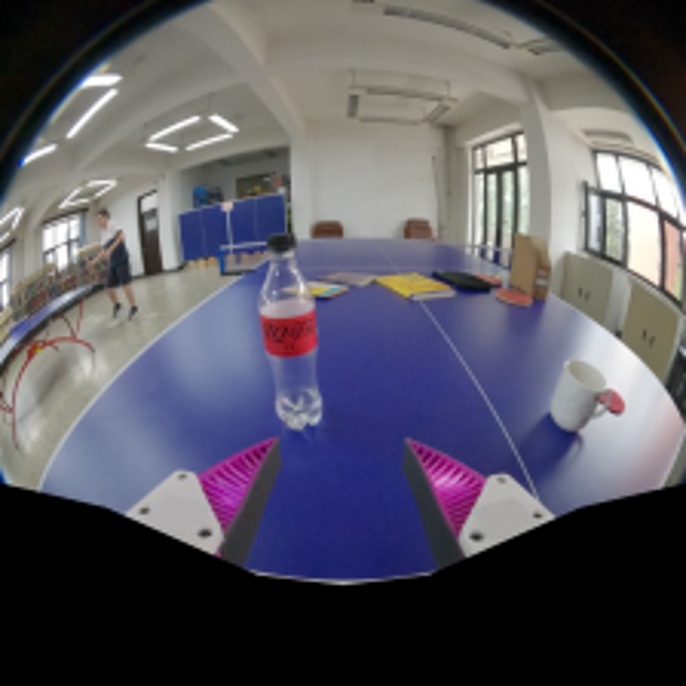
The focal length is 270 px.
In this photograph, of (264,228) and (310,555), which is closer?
(310,555)

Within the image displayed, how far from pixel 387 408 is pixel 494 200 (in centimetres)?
581.7

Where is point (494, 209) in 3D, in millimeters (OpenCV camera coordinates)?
(3118, -2732, 4374)

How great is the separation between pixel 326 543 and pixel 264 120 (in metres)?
7.04

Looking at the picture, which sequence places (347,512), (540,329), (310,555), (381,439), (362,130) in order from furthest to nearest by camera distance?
1. (362,130)
2. (540,329)
3. (381,439)
4. (347,512)
5. (310,555)

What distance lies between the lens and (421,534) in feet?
0.65

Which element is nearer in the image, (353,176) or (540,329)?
(540,329)

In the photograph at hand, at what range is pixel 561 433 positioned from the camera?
11.01 inches

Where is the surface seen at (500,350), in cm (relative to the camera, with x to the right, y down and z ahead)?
(34.5, 1.9, 51.6)

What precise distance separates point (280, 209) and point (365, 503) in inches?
255.94

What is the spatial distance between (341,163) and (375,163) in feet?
2.62

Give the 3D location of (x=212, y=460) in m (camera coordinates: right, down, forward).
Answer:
(-0.164, 0.149, 0.283)

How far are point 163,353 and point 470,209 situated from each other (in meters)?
6.50

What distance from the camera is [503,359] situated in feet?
1.58

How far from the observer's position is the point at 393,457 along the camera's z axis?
0.29m

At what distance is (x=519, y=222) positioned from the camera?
142.06 inches

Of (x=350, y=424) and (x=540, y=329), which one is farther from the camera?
(x=540, y=329)

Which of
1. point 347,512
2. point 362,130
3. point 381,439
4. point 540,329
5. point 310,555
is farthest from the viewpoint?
point 362,130

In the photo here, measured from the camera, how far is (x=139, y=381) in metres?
0.43

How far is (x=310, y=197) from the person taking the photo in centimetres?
549.5

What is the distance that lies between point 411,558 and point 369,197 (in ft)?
21.84

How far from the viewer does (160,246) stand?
6167mm

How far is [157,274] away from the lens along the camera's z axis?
6.85 meters
